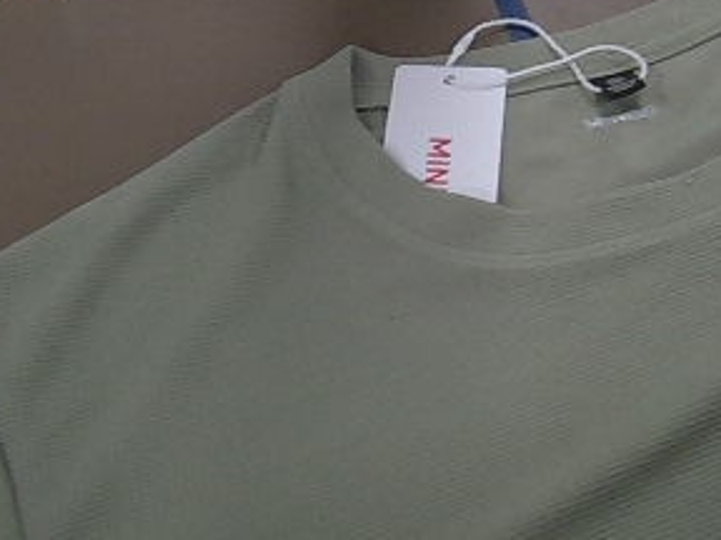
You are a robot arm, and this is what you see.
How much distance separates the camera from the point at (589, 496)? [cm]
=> Around 32.7 cm.
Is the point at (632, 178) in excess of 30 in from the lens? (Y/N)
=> N
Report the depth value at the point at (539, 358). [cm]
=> 35.3 cm.
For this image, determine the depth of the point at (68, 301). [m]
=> I'd estimate 0.379 m.
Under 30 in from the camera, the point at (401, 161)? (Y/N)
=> Y
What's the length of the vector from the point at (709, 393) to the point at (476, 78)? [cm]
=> 14.1 cm or so.
